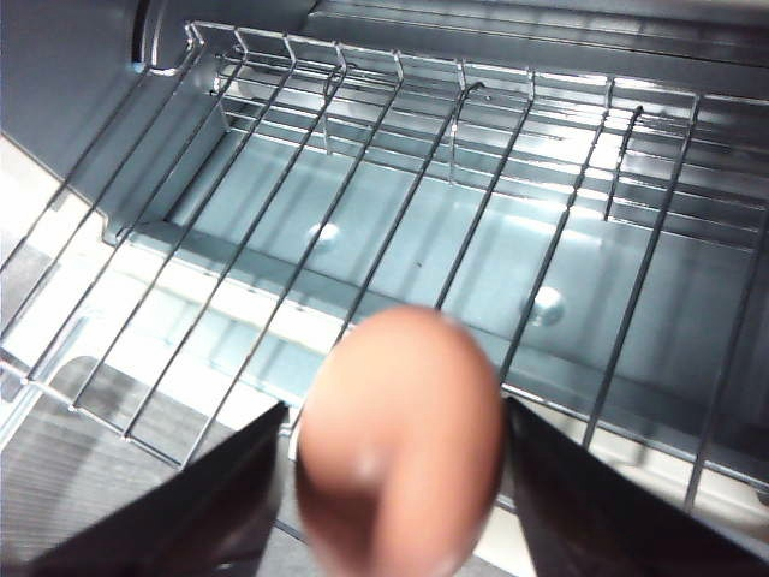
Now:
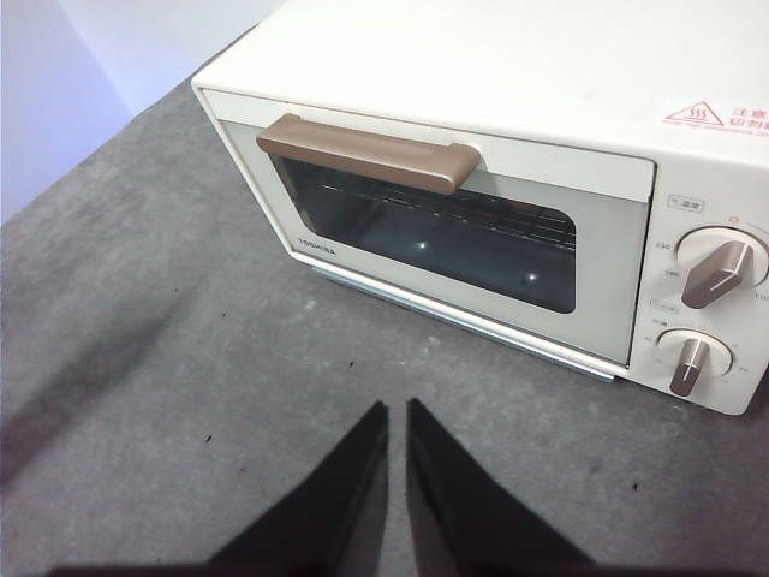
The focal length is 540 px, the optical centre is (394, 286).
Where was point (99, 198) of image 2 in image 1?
out of view
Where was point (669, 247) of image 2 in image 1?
out of view
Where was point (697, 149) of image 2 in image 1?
out of view
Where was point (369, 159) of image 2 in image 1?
out of view
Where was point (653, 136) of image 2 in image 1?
out of view
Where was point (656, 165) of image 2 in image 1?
out of view
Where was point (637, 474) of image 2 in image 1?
out of view
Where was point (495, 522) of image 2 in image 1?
on the gripper
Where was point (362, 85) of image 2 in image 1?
out of view
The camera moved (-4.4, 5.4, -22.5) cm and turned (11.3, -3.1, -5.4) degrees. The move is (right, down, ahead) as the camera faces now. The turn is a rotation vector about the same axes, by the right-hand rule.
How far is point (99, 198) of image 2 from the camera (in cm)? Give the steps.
In image 1: out of view, so can't triangulate
Depth by eye: about 69.1 cm
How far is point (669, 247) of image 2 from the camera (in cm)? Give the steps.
In image 1: out of view, so can't triangulate
Depth by eye: about 24.5 cm
